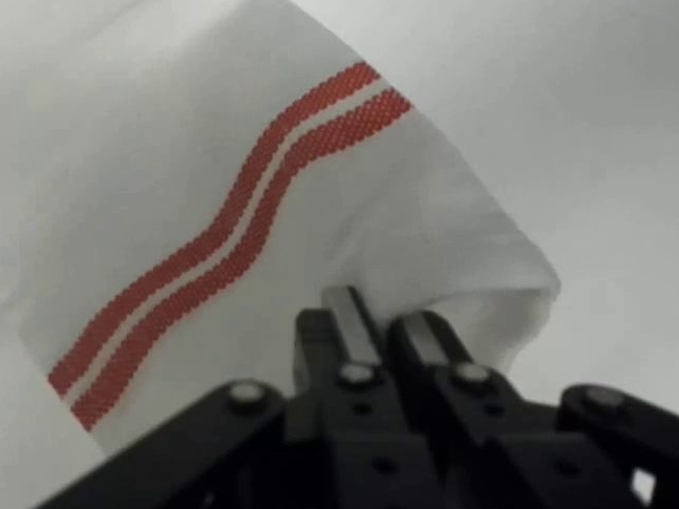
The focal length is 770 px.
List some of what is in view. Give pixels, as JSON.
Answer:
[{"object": "towel", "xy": [136, 130]}]

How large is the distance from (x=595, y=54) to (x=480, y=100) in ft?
0.17

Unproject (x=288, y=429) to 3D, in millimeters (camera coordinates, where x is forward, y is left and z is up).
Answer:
(122, 8, -28)

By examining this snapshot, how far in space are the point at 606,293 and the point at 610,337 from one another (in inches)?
0.80

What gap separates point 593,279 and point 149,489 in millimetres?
296

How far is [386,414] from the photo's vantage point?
0.399 ft

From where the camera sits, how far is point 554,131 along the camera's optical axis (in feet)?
1.13

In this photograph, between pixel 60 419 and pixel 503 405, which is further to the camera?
pixel 60 419

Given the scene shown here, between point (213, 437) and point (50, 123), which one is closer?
point (213, 437)

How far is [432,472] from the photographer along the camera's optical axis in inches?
3.97

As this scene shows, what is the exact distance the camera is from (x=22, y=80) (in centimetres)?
26.3

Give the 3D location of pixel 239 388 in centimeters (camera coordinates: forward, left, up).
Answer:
(11.9, 1.6, -2.1)

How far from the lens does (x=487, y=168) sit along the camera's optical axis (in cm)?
34.2

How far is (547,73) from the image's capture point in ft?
1.12

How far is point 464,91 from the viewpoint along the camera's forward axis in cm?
33.5

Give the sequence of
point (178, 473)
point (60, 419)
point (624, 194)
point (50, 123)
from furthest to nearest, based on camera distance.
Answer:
point (624, 194) > point (60, 419) > point (50, 123) > point (178, 473)

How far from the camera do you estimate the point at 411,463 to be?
10.2 centimetres
